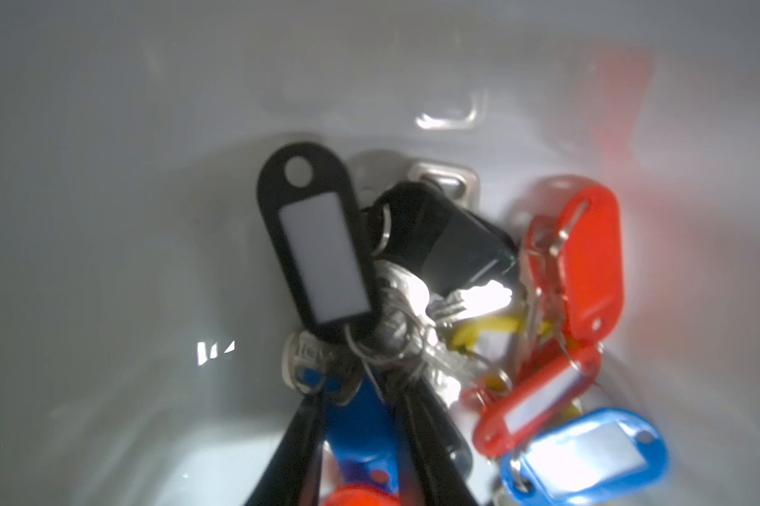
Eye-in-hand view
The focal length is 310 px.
Input: Could you work out how far sideways the hand has to go to line up with the dark-blue tag at (x=357, y=432)?
Output: left 3 mm
